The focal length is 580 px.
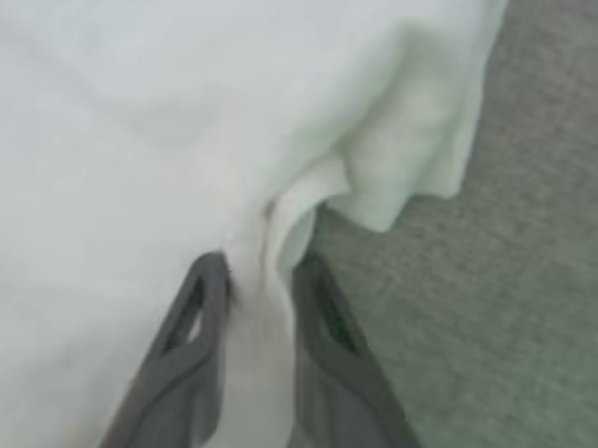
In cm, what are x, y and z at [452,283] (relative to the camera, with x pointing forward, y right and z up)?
(10.1, 2.6, -1.0)

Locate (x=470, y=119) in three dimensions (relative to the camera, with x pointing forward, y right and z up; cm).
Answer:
(9.2, 2.7, 1.6)

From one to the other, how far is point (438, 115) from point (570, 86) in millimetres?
31

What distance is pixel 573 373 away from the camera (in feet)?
0.330

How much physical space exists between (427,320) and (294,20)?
0.054 m

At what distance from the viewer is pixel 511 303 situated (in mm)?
101

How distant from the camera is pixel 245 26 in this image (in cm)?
8.9

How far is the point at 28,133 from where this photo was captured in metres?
0.102

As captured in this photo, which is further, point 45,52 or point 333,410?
point 45,52

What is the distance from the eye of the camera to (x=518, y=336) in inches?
3.96

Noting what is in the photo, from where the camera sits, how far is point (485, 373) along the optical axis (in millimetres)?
100

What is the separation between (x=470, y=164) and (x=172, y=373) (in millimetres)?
62

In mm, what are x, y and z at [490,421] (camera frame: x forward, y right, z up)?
(100, 33, -34)

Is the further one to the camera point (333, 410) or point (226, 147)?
point (226, 147)

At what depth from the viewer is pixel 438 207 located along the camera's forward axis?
101mm

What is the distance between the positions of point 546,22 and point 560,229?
36 millimetres

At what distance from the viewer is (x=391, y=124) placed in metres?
0.089

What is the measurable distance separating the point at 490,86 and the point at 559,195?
2.2 cm

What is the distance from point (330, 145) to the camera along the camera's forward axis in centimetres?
8.8
